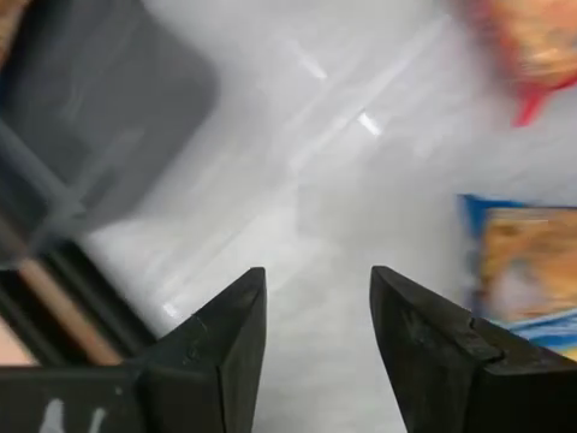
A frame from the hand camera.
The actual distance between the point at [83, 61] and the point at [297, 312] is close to 20.1 cm.
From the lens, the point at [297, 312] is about 22.7 cm away.
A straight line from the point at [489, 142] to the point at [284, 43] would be 11.8 cm long.
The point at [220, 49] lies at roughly 21.8 cm from the camera.
